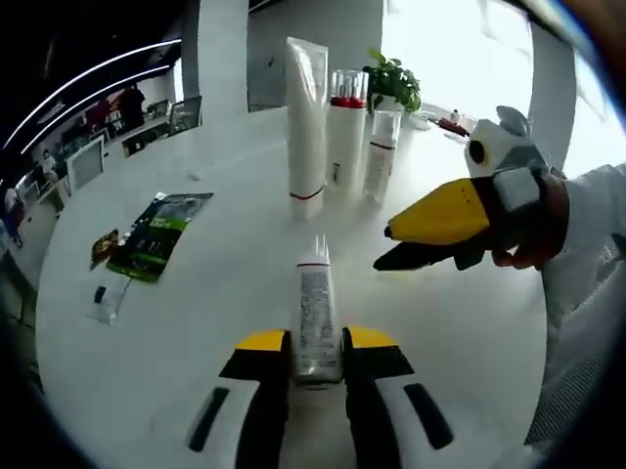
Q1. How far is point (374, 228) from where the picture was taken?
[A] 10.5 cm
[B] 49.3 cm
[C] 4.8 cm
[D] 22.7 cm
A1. D

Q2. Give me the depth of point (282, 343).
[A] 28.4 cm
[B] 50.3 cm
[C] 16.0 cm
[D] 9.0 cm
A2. D

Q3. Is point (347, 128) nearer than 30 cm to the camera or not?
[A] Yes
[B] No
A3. A

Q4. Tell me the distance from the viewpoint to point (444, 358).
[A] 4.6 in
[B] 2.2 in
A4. A

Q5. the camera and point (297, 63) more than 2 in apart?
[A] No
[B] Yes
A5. B

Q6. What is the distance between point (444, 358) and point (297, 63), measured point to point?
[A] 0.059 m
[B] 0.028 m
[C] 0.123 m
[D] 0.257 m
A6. D

